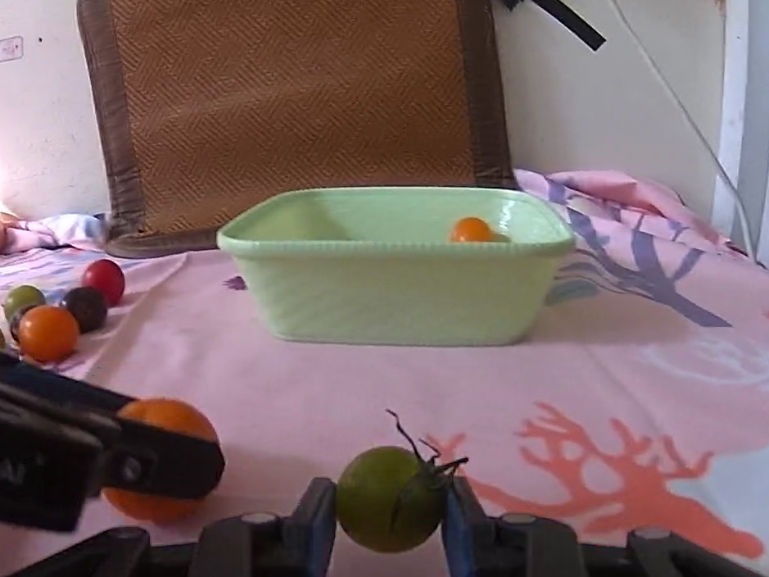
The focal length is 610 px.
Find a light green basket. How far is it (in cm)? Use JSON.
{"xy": [333, 264], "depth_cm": 26.5}
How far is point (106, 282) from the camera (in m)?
0.345
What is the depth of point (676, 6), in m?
0.506
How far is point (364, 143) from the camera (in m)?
0.536
